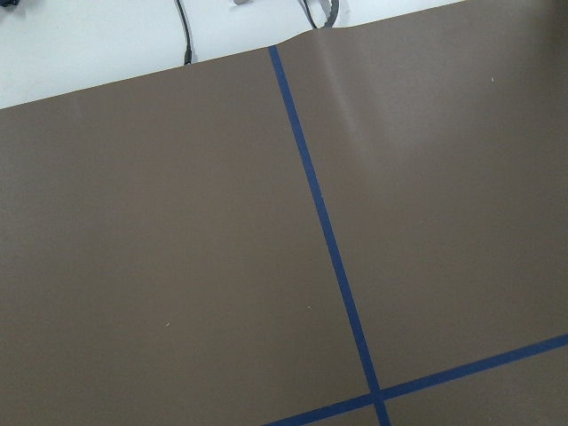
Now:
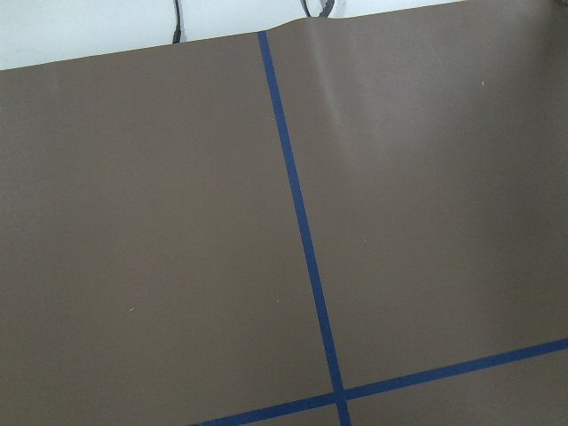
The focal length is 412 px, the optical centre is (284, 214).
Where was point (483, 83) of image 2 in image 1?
[492, 80]
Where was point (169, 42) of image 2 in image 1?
[182, 63]
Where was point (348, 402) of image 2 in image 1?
[385, 402]
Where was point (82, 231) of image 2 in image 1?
[115, 252]
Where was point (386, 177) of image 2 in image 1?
[405, 178]
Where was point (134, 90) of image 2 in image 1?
[154, 113]
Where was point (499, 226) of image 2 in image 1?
[520, 219]
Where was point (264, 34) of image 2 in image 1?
[275, 48]
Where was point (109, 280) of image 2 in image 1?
[144, 298]
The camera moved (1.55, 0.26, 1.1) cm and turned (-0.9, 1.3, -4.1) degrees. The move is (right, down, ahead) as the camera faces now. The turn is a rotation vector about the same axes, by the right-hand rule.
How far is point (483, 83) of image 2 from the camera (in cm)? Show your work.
Same point in image 1: (492, 80)
Lens distortion: small
Without the rotation = (492, 80) rotated by (0.9, -1.3, 4.1) degrees = (491, 89)
Parallax in x = 491 − 483 = 8 px, too small to triangulate
Estimated depth ≈ 47.3 cm
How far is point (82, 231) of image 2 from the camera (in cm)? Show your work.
Same point in image 1: (115, 252)
Lens distortion: small
Without the rotation = (115, 252) rotated by (0.9, -1.3, 4.1) degrees = (102, 233)
Parallax in x = 102 − 82 = 20 px
Pixels from centre = 102 − 284 = -182 px
Depth = (focal length × move right − pixels from centre × move ahead) ÷ parallax = (412 × 1.55 − (-182) × 1.1) ÷ 20 = (638.6 − (-200.2)) ÷ 20 = 838.8 ÷ 20 = 41.9 cm
